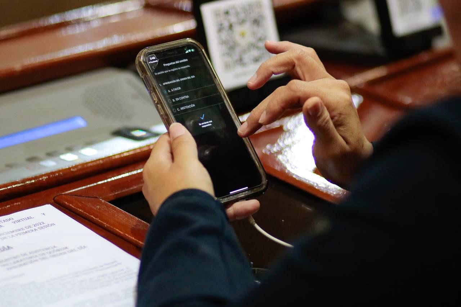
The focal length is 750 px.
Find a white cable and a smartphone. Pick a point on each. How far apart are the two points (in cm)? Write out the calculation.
White cable: pixel (267, 234), depth: about 66.1 cm
Smartphone: pixel (202, 116), depth: about 66.6 cm
Offset in the image plane: about 11.9 cm
Depth offset = 66.6 - 66.1 = 0.5 cm
Straight-line distance = sqrt(offset in the image plane^2 + depth offset^2) = sqrt(11.9^2 + 0.5^2) = 11.9 cm
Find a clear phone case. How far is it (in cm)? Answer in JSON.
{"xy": [169, 114], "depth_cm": 65.1}
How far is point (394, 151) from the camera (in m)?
0.458
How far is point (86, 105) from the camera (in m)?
0.948
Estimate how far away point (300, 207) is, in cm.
70.5
